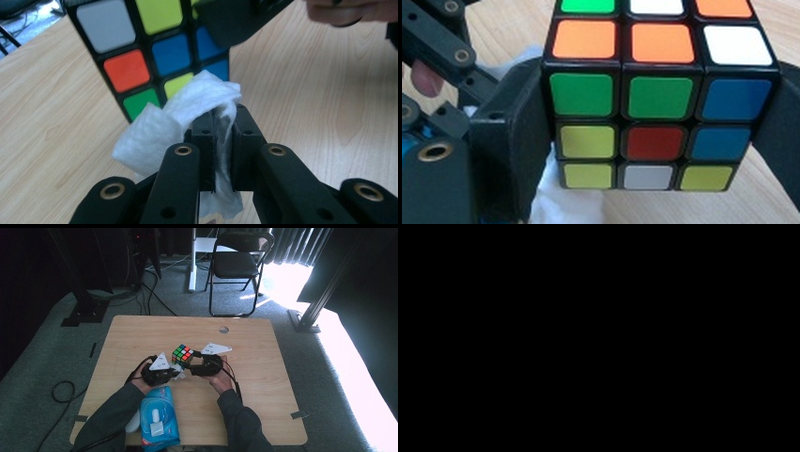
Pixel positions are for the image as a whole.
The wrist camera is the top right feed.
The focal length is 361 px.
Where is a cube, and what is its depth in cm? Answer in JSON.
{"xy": [656, 75], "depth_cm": 7.5}
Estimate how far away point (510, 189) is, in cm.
6.3
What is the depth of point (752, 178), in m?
0.224
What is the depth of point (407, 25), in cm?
13.1
